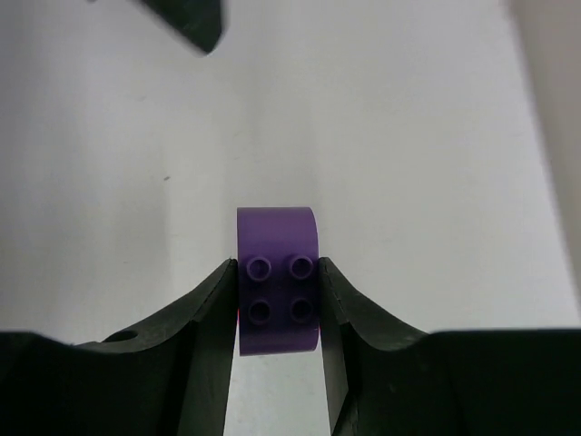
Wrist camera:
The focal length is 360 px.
Operator: Please report the distance between the lens and the point at x=342, y=17. Use mm.
Robot: ~448 mm
Operator: what depth is the point at x=403, y=92 at
Use mm.
Robot: ~464 mm
Operator: Length of the straight line joining the point at x=367, y=238 and the point at x=54, y=17? Use mm.
Robot: ~349 mm
Operator: Between the point at x=342, y=17 and the point at x=222, y=122, how far is it? Use mm.
Robot: ~232 mm
Operator: Along the viewing direction, how far away is the point at x=339, y=156? Use mm.
Robot: ~394 mm
Operator: Say how far the point at x=339, y=156 is from the point at x=58, y=242. Use mm.
Robot: ~274 mm
Operator: From this vantage point, how far off is the point at x=367, y=238? Use mm.
Robot: ~385 mm
Operator: Tell me the distance from the viewpoint to the point at x=222, y=122. Use mm.
Robot: ~343 mm
